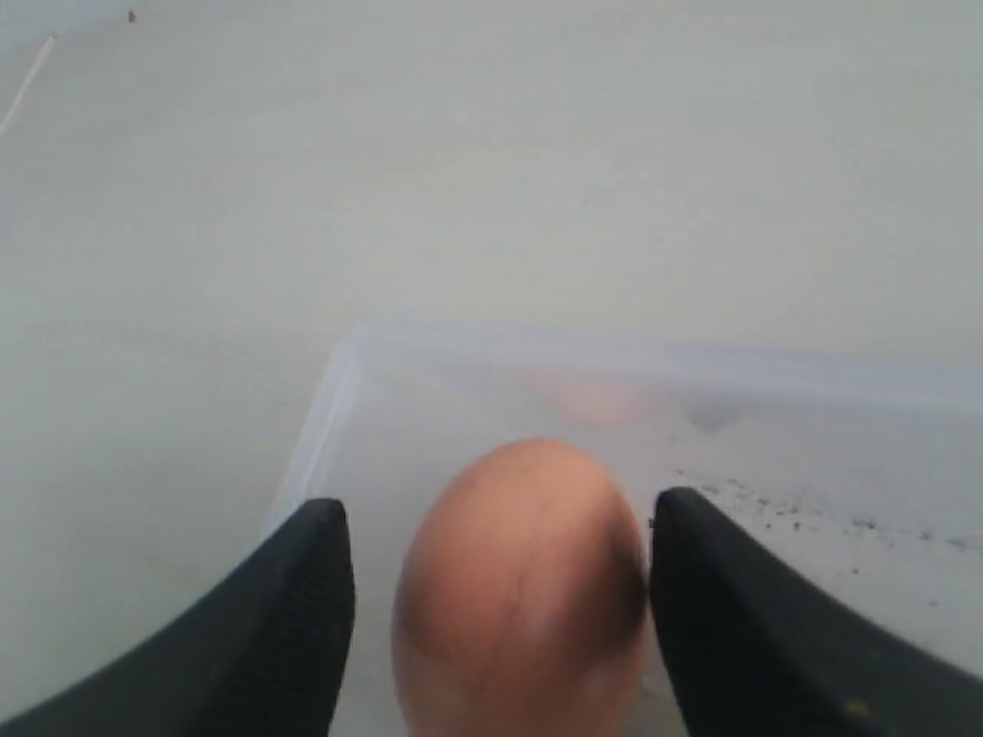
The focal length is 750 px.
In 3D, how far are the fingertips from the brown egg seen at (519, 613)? 0.6 inches
